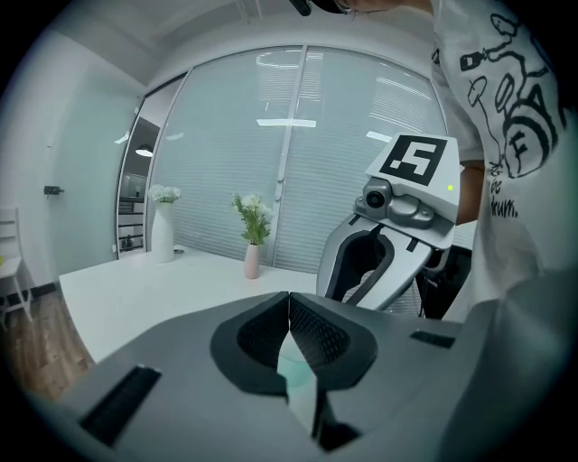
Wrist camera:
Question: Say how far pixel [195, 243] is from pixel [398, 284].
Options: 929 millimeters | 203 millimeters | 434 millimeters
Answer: 929 millimeters

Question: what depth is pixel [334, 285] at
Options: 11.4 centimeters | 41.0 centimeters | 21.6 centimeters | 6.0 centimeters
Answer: 11.4 centimeters

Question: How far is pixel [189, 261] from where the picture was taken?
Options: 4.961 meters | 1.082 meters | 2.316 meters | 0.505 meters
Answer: 0.505 meters

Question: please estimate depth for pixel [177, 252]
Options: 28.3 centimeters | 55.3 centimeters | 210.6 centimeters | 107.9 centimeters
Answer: 55.3 centimeters

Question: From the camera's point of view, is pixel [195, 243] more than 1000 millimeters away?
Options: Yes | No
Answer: No

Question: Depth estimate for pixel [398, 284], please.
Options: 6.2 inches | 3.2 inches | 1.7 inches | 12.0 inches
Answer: 3.2 inches

